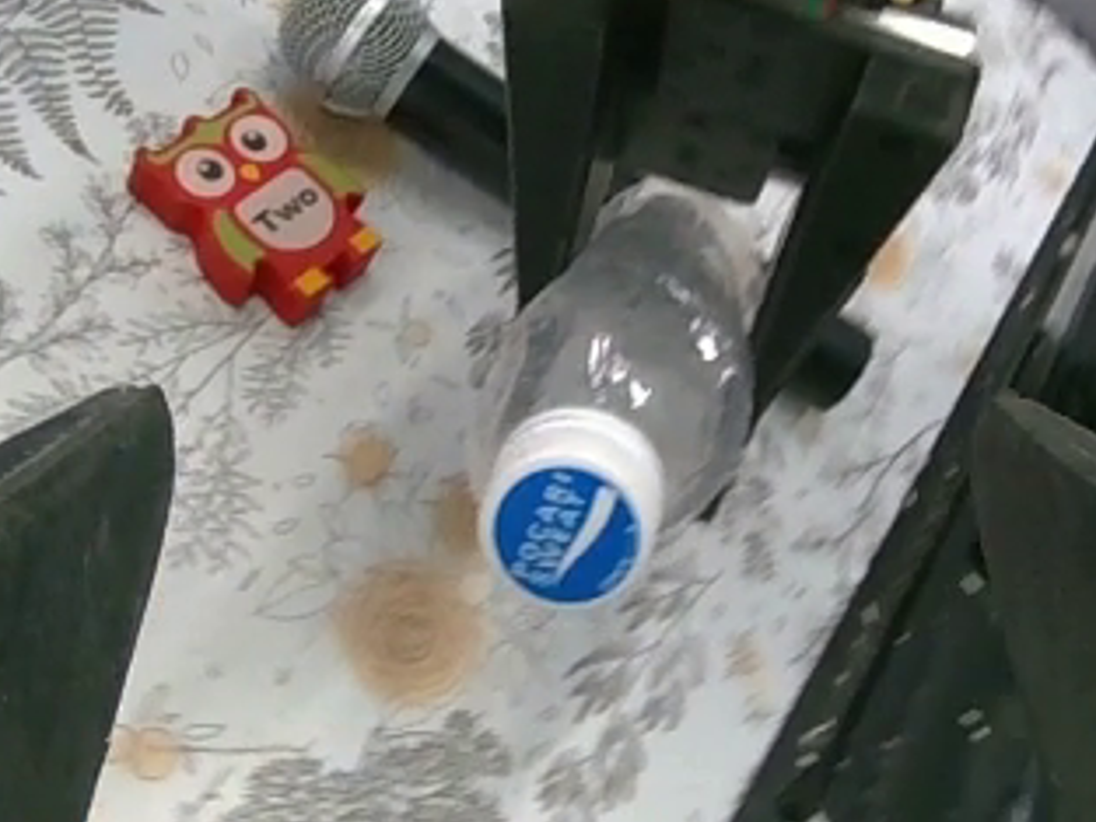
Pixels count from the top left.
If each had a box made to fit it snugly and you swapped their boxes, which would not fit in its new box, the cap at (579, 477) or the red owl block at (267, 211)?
the red owl block
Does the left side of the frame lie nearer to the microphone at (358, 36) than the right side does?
yes
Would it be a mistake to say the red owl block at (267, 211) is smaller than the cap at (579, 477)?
yes
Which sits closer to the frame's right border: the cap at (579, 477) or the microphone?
the cap
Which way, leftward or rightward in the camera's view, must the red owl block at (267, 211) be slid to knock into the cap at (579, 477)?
rightward
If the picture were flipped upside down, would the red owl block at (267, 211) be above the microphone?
yes
